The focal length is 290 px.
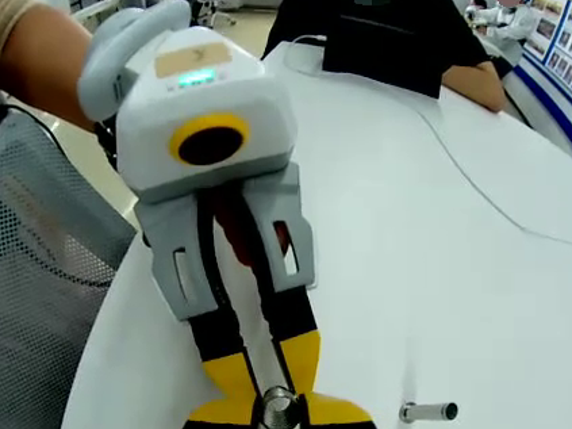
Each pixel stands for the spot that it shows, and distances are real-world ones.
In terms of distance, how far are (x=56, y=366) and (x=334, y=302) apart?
26.0cm

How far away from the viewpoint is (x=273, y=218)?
0.439 feet

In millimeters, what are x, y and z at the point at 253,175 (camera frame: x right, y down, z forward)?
(-15, -18, 129)

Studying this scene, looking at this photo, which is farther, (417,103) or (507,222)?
(417,103)

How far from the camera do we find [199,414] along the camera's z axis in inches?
2.76

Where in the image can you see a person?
[388,16]

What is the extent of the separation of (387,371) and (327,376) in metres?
0.047

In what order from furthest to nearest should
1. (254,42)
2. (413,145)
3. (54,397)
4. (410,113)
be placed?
(254,42) → (410,113) → (413,145) → (54,397)

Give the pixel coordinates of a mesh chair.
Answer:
[7,318]

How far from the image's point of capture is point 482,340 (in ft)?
0.643

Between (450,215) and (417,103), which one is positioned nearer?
(450,215)

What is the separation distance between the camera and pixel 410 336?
199 millimetres

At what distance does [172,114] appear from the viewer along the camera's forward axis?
0.081m

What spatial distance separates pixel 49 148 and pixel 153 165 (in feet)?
0.519

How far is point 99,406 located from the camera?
0.144 meters

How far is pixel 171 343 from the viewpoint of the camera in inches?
7.24

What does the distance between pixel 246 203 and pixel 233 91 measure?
59 mm

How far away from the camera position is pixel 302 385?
0.128m

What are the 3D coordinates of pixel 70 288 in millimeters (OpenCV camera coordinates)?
(-201, 61, 204)
